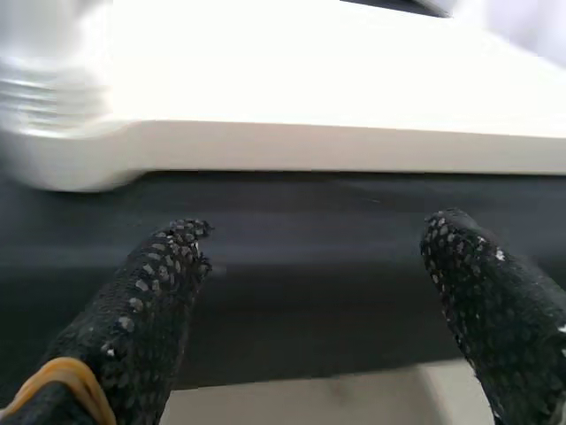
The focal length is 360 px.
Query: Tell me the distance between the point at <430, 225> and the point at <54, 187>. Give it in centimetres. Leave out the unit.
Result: 16.9
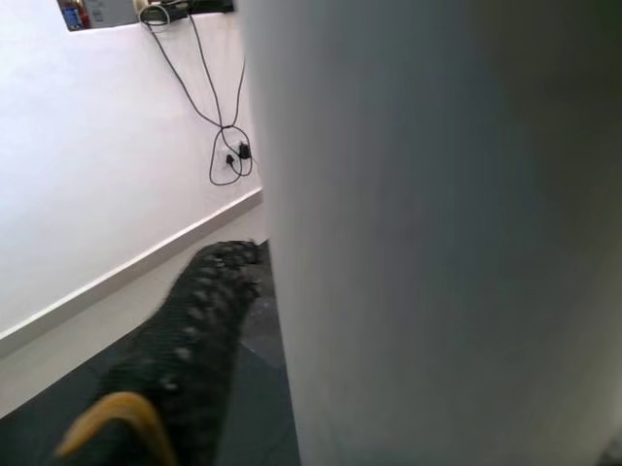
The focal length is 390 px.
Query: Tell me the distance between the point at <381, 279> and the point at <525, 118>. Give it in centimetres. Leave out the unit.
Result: 2.8
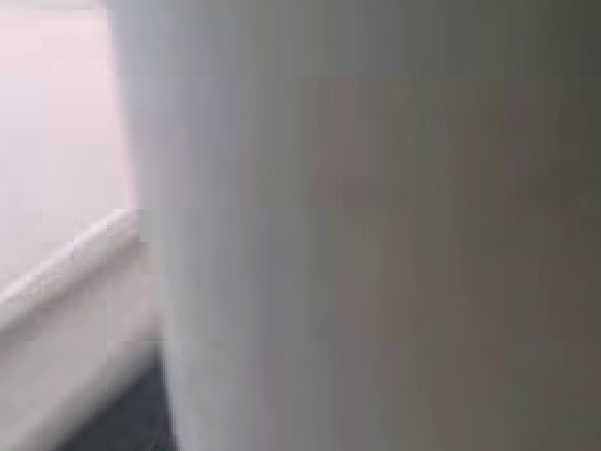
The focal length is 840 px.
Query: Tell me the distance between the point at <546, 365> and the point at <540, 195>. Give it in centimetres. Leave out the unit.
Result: 1.0
